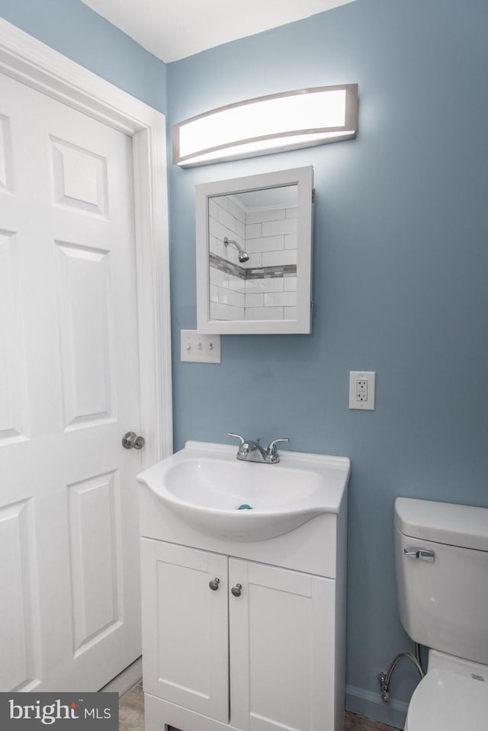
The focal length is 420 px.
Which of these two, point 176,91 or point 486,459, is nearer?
point 486,459

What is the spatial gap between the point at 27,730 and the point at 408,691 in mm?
1161

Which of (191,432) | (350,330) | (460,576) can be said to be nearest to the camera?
(460,576)

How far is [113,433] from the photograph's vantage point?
152 centimetres

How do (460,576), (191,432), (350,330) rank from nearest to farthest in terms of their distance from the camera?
(460,576), (350,330), (191,432)

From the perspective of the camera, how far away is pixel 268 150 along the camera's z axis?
141cm

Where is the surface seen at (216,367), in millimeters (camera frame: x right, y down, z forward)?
(-105, 6, 1576)

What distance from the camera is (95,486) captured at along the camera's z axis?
146 centimetres

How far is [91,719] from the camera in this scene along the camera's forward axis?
1244 mm

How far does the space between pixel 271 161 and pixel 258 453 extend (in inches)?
39.5

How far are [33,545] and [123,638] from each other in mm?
604

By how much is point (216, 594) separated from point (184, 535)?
7.5 inches

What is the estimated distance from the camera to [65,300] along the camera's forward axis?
1321 millimetres

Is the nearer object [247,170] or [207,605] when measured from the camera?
[207,605]

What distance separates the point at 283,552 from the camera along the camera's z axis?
1131mm

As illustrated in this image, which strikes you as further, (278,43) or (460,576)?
(278,43)

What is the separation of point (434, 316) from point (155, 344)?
97cm

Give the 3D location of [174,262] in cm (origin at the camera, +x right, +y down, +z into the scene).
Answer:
(-27, -40, 163)

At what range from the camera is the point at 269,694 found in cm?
118

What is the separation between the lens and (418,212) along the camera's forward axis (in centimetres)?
126

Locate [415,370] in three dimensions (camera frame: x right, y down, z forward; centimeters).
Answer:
(53, 1, 129)

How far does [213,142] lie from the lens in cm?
142

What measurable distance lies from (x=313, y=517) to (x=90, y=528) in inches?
31.7
